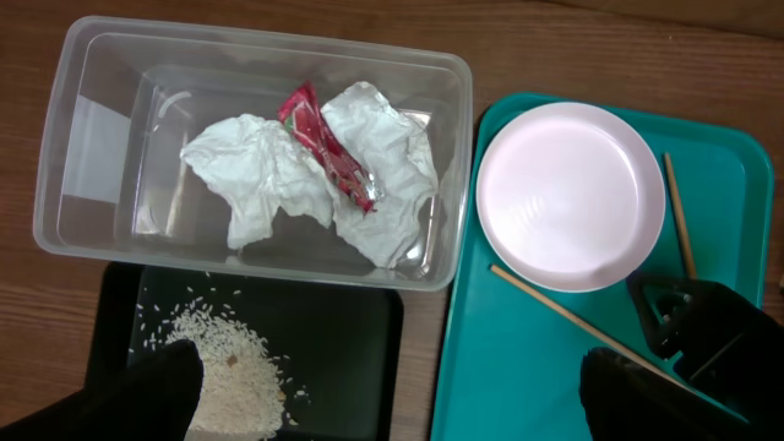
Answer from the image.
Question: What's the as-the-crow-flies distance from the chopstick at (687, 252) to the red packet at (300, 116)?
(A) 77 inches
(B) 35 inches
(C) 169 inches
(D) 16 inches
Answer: D

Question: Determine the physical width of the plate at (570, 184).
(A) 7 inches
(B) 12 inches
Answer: A

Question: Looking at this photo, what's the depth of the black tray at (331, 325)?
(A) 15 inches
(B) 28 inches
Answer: A

